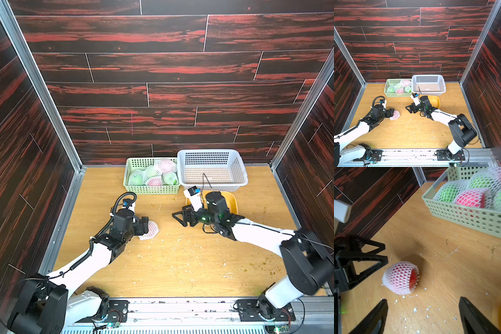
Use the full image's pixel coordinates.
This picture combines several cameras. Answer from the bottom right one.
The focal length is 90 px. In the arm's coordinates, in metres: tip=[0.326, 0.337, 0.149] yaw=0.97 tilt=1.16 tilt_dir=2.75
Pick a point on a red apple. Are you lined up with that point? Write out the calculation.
Red apple: pixel (413, 279)
Going straight down, the gripper lands at: (450, 315)
Offset right in the image ≈ -0.071 m
Offset up in the image ≈ 0.069 m
Image right, in the arm's axes = (cos(yaw), sin(yaw)) = (cos(0.97), sin(0.97)) = (0.565, 0.825)
Image up, in the arm's axes = (-sin(yaw), cos(yaw)) = (-0.825, 0.565)
Move = offset right × image right + offset up × image up = -0.071 × (0.565, 0.825) + 0.069 × (-0.825, 0.565) = (-0.097, -0.020) m
Goal = tip + move = (0.326, 0.337) + (-0.097, -0.020) = (0.229, 0.317) m
Distance to move = √((-0.097)² + (-0.020)²) = 0.099 m
Lined up (within 0.02 m)? 0.099 ≥ 0.02, so no
